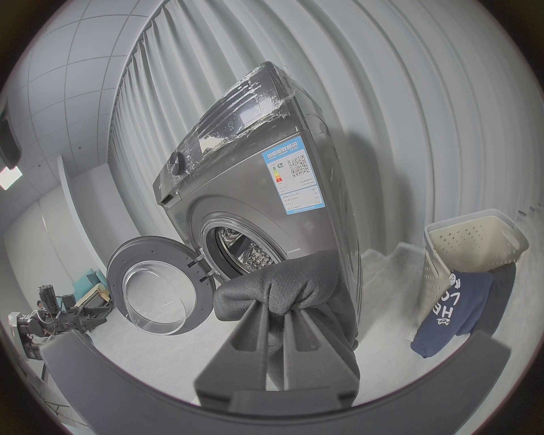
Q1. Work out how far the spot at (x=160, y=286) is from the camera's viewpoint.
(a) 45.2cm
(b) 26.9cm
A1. a

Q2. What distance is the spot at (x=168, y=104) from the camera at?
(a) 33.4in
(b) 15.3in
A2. a

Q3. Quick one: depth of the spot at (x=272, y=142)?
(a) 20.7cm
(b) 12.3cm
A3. a

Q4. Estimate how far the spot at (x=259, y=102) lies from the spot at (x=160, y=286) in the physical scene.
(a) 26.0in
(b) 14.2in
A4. a

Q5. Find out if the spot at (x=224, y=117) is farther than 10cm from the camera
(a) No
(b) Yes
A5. b

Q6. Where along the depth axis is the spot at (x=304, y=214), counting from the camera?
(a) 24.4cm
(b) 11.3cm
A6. a

